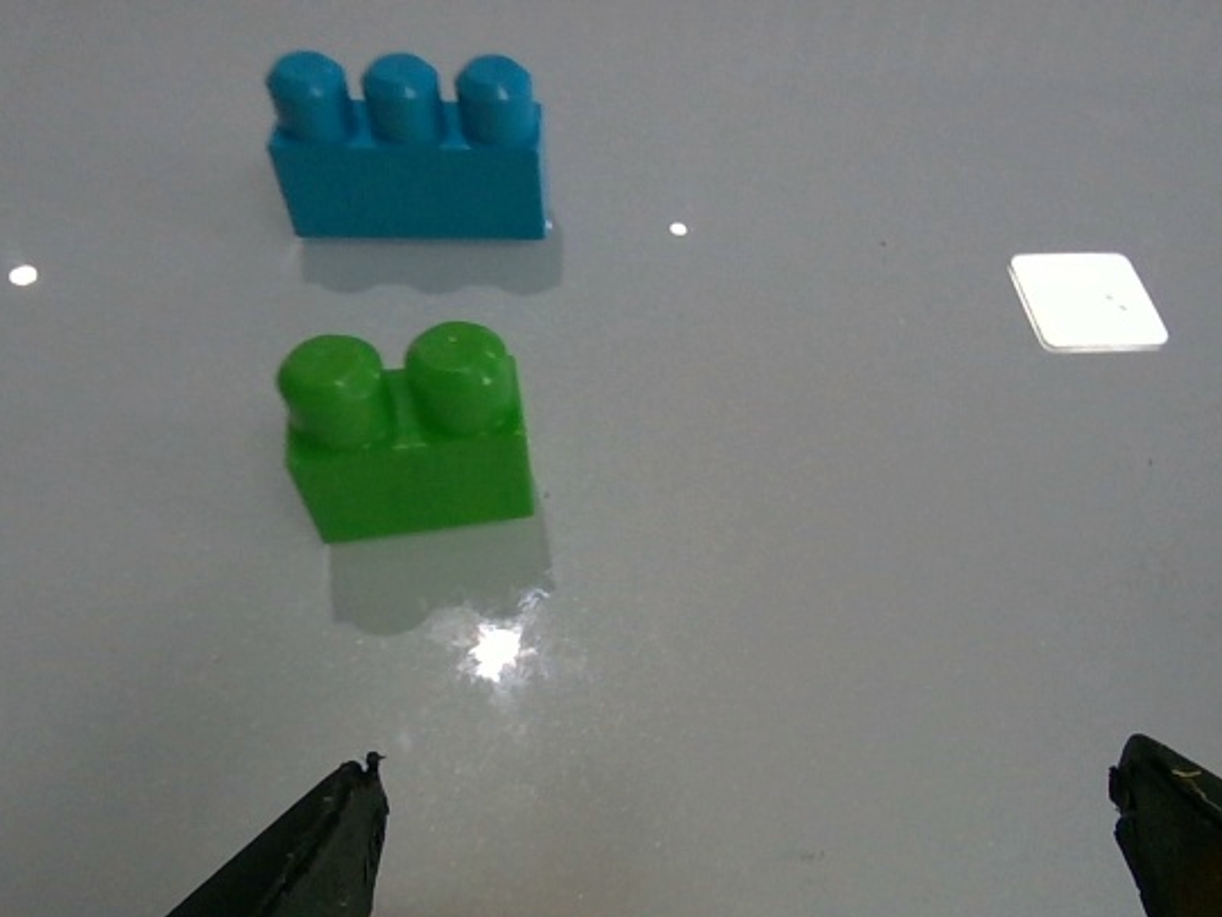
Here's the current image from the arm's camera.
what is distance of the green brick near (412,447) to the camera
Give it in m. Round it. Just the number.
0.24
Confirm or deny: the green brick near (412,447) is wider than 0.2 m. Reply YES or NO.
NO.
